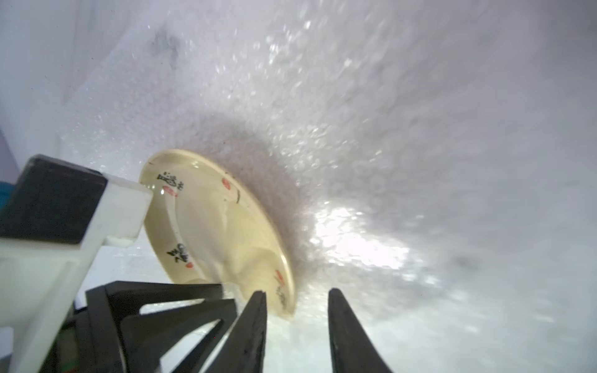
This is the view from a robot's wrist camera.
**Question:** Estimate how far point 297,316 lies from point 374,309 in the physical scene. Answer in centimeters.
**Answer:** Point 374,309 and point 297,316 sit about 6.2 centimeters from each other.

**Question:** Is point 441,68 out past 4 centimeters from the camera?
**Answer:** yes

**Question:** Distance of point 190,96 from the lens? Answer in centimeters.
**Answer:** Looking through the camera, point 190,96 is about 15.5 centimeters away.

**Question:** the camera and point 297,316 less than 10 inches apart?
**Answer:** yes

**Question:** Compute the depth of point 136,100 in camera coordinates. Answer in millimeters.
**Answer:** The z-distance from the camera to point 136,100 is 187 millimeters.

